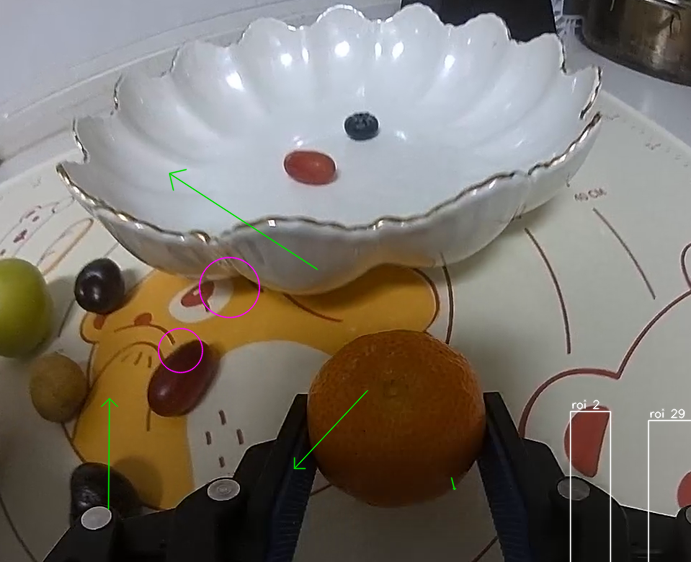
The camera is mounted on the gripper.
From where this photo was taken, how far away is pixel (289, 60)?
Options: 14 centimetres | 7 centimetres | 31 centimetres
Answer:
31 centimetres
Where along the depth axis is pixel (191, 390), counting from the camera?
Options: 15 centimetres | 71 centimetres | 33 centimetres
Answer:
15 centimetres
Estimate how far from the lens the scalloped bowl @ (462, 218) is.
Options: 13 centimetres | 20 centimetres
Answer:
13 centimetres
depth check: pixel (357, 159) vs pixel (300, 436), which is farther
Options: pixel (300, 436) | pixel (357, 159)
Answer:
pixel (357, 159)
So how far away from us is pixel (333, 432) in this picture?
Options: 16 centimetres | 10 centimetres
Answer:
10 centimetres
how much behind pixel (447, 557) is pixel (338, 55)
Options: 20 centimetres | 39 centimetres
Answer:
20 centimetres
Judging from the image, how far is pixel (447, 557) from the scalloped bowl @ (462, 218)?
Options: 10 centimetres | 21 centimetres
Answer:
10 centimetres
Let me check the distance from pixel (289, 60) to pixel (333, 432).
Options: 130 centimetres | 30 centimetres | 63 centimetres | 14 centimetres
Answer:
30 centimetres
